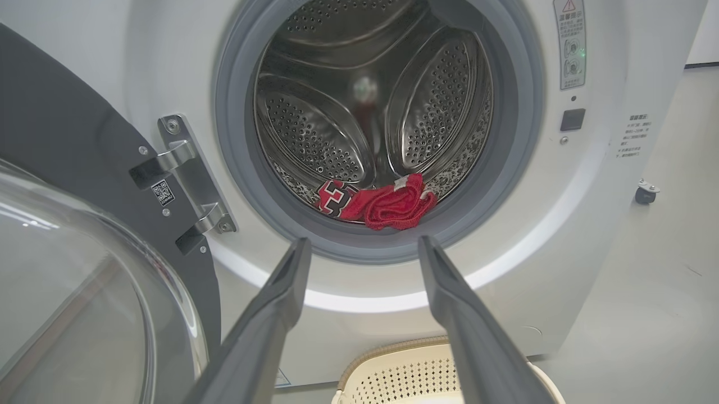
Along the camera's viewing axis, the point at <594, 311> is 66.3 cm out.
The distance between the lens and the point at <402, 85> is 53.1 cm.
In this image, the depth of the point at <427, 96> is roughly 53.8 cm.
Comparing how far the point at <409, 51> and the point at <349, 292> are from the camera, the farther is the point at <409, 51>.
